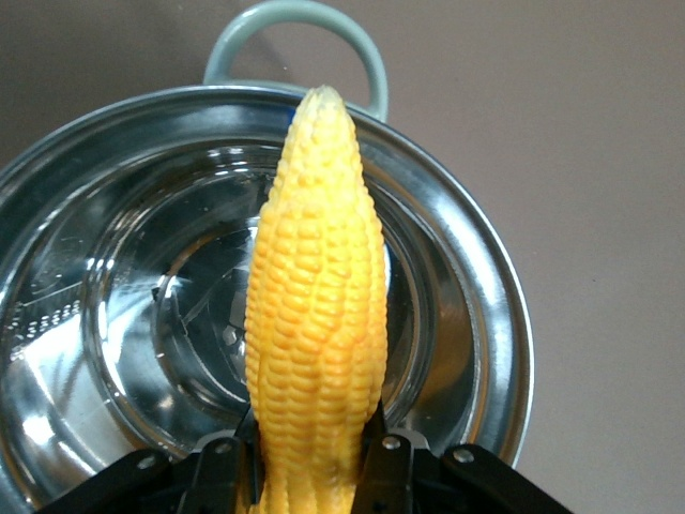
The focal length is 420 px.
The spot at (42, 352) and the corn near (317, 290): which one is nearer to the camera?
the corn near (317, 290)
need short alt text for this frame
Gripper holding corn over a shiny metal pot
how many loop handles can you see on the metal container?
Just one
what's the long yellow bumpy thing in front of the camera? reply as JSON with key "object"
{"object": "ear of corn"}
